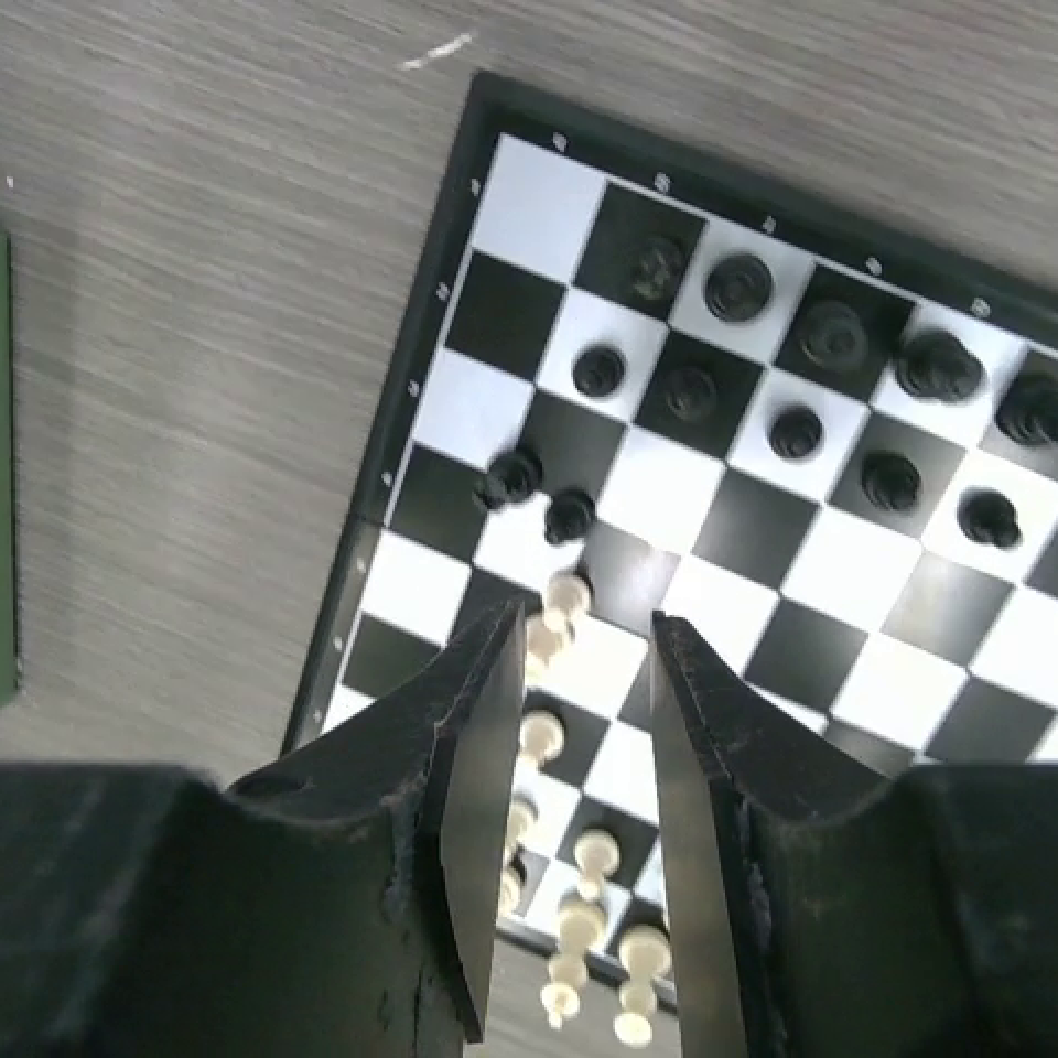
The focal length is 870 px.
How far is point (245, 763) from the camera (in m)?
0.35
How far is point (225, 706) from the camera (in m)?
0.34
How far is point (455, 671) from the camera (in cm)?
11.3
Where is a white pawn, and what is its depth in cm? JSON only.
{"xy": [598, 849], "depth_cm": 30.2}
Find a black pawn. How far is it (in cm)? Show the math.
Pixel: (739, 281)
Endpoints: (712, 313), (762, 263)
Apparent span = √((762 − 712)² + (313 − 263)²) = 71 px
Actual span ≈ 1.9 cm
Distance = focal length × actual span / apparent span = 870 × 1.9 / 71 = 23.3 cm
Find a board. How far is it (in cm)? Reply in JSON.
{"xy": [915, 640], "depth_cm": 26.6}
